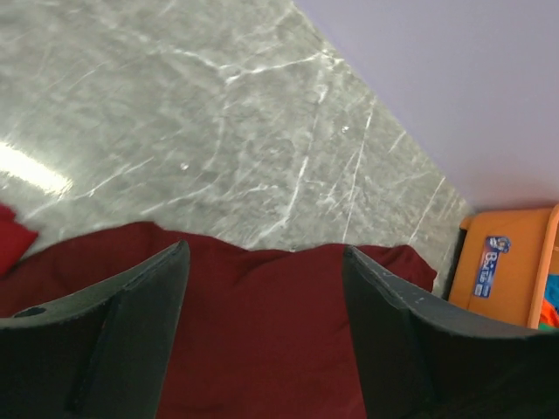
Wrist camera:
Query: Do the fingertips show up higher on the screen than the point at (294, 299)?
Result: Yes.
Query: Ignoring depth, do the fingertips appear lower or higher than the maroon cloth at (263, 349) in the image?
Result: In the image, the fingertips appear higher than the maroon cloth at (263, 349).
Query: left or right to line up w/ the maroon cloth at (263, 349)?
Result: Left, as far as I can tell.
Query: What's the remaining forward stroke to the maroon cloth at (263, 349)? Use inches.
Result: Around 2.1 in to go.
